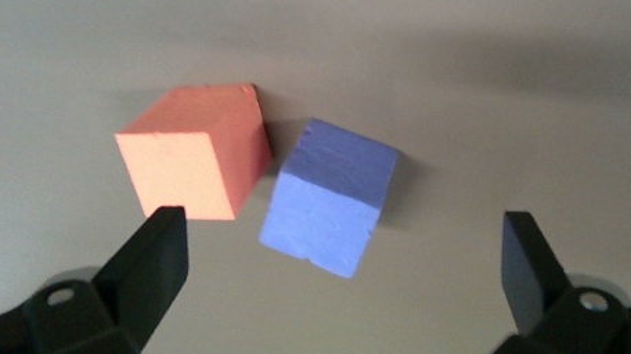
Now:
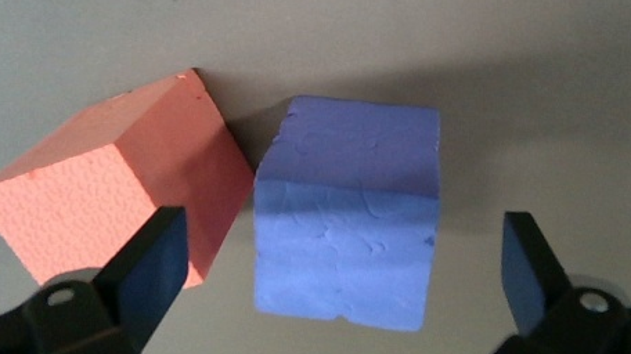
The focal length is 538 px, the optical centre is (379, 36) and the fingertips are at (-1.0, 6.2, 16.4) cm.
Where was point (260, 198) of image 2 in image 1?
[280, 182]
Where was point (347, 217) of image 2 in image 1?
[326, 205]
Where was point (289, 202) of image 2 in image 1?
[296, 188]
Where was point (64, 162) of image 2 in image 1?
[175, 134]
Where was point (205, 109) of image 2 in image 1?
[254, 112]
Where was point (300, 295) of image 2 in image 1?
[287, 241]
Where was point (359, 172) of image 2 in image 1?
[339, 181]
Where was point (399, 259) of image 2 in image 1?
[349, 236]
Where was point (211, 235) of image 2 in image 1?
[242, 191]
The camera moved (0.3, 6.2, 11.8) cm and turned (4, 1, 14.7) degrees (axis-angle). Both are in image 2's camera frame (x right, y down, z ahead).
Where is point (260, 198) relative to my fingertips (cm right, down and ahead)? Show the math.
Match in image 1: (280, 182)
Lens distortion: small
Without the rotation = (280, 182) rotated by (-4, -1, -14.7) degrees = (314, 246)
Parallax in x = 314 - 260 = 54 px
Pixels from centre = 314 - 379 = -65 px
Depth = (focal length * move right - pixels from centre * move ahead) / parallax = (538 * 0.3 - (-65) * 11.8) / 54 = (161.4 - (-767)) / 54 = 928.4 / 54 = 17.2 cm
Right of the camera = (x - centre x) * depth / focal length = (260 - 379) * 17.2 / 538 = -3.8 cm
Down from the camera = (y - centre y) * depth / focal length = (198 - 36) * 17.2 / 538 = 5.2 cm
Offset = (right, down, depth) - fingertips = (-3.8, 5.2, 17.2) - (-1.0, 6.2, 16.4) = (-2.8, -1.0, 0.8) cm
Would the fingertips close on that exact spot? maybe
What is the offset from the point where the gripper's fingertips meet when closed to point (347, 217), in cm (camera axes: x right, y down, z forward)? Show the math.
Match in image 1: (326, 205)
Lens distortion: small
Without the rotation = (326, 205) rotated by (-4, -1, -14.7) degrees = (366, 257)
Parallax in y = 257 - 217 = 40 px
Pixels from centre = 257 - 36 = 221 px
Depth = (focal length * move down - pixels from centre * move ahead) / parallax = (538 * 6.2 - 221 * 11.8) / 40 = (3335.6 - 2607.8) / 40 = 727.8 / 40 = 18.2 cm
Right of the camera = (x - centre x) * depth / focal length = (347 - 379) * 18.2 / 538 = -1.1 cm
Down from the camera = (y - centre y) * depth / focal length = (217 - 36) * 18.2 / 538 = 6.1 cm
Offset = (right, down, depth) - fingertips = (-1.1, 6.1, 18.2) - (-1.0, 6.2, 16.4) = (-0.1, -0.1, 1.8) cm
Would the fingertips close on that exact spot? no
